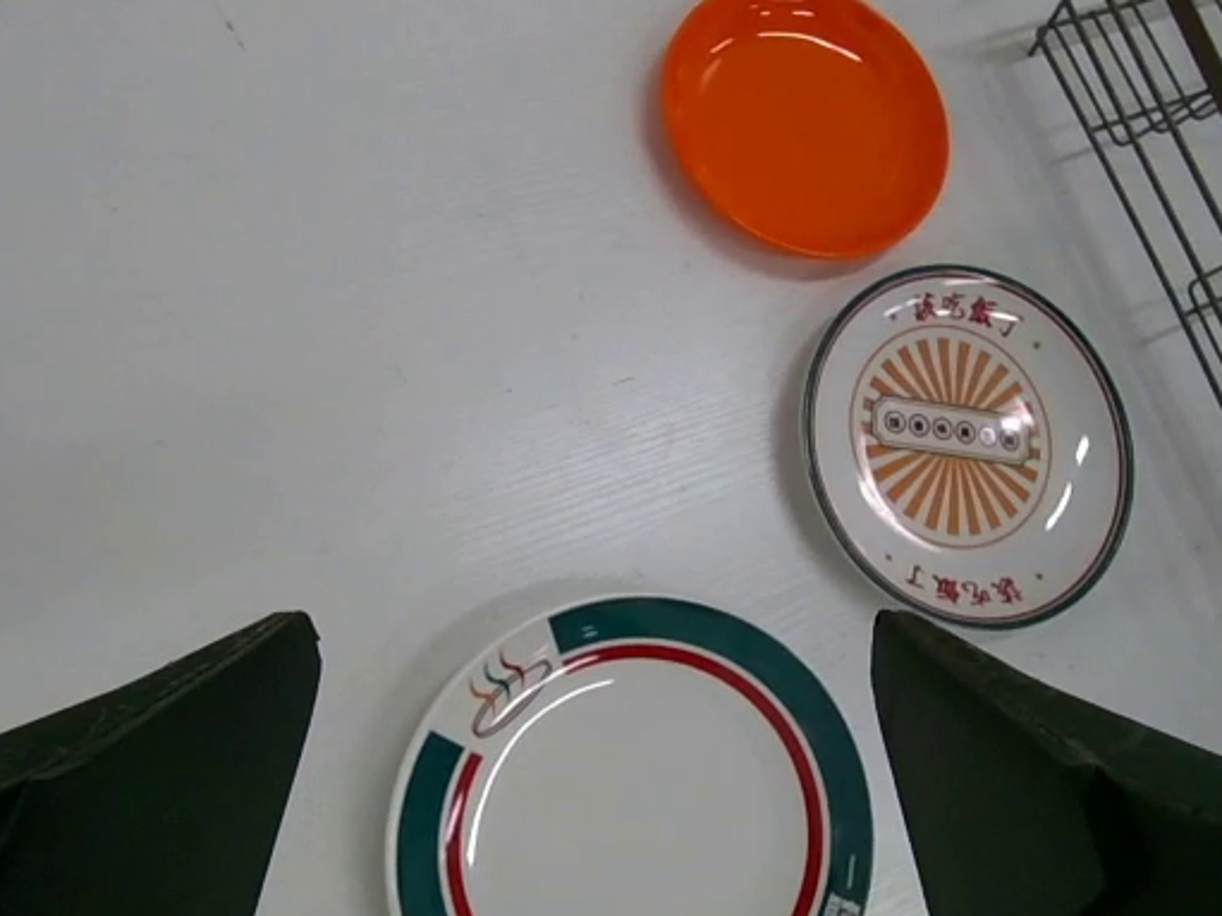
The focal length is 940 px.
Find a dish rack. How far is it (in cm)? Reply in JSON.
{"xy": [1220, 75], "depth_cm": 40.4}
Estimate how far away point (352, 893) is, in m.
0.36
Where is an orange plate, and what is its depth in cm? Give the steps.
Position in the image: (804, 120)
Opposite edges: (681, 24), (928, 210)
Span in pixels = sqrt((928 - 681)^2 + (210 - 24)^2) = 309 px
Real span: about 15.0 cm
Distance = focal length * real span / span in pixels = 940 * 15.0 / 309 = 45.6 cm
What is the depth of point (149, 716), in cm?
10.0
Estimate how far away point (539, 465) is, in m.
0.41
